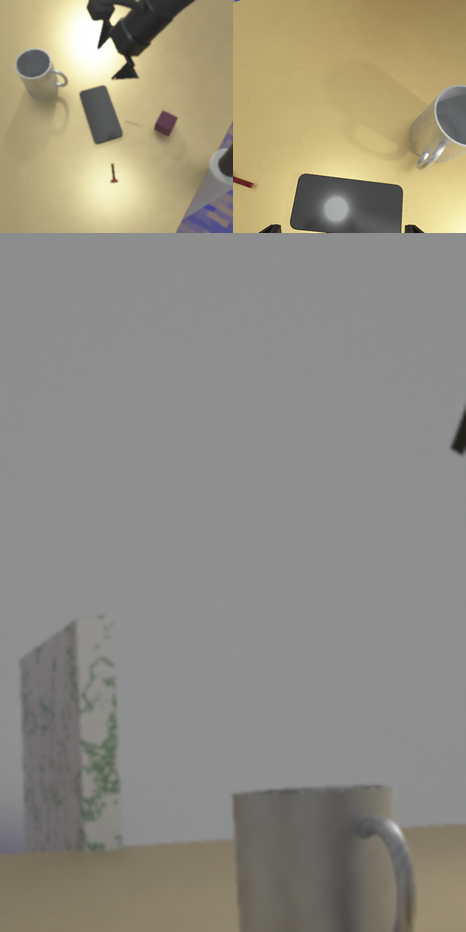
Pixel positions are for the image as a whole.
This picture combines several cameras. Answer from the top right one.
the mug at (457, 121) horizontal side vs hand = right
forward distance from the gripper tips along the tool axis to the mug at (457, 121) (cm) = 29
